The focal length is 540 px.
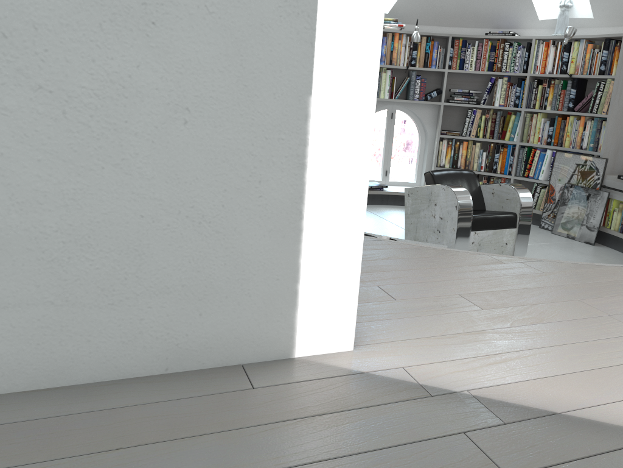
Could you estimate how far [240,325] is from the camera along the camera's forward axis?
1.26 meters

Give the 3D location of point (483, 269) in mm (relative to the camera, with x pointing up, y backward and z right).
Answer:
(-204, -2127, 680)

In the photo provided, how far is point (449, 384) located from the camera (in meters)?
1.26

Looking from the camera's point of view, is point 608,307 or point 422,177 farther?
point 422,177

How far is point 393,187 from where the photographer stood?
6.91m

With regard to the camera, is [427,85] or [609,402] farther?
[427,85]

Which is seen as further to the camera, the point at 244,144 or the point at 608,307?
the point at 608,307

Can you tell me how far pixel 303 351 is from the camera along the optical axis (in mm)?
1338

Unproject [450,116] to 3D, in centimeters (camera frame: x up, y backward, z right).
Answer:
(126, -670, 173)

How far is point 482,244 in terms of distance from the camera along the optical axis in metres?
4.40

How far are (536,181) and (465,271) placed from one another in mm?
4470

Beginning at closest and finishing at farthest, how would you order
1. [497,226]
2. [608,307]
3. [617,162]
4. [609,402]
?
[609,402] < [608,307] < [497,226] < [617,162]

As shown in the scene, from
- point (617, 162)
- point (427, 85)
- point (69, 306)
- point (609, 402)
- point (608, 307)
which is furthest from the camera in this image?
point (427, 85)

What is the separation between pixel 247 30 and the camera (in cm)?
110

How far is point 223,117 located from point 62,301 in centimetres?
50

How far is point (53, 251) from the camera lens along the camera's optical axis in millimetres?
1072

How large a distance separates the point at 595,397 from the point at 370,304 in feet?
2.19

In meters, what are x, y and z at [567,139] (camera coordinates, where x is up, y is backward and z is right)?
(0.84, -5.81, 2.76)

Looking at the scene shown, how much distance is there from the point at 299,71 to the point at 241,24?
15cm

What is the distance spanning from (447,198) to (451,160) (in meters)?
2.37

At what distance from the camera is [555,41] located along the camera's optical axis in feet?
19.3

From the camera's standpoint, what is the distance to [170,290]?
3.86 ft

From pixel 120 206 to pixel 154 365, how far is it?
37 cm
